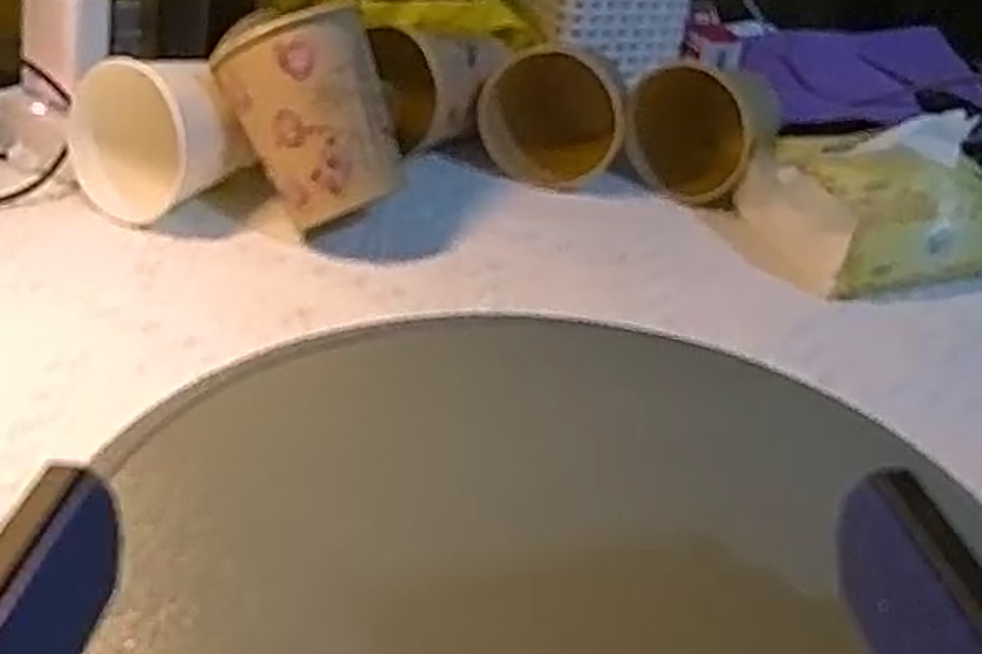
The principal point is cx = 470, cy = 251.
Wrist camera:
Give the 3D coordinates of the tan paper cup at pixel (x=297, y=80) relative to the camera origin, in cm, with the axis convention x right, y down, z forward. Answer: (-7.1, -5.6, 41.3)
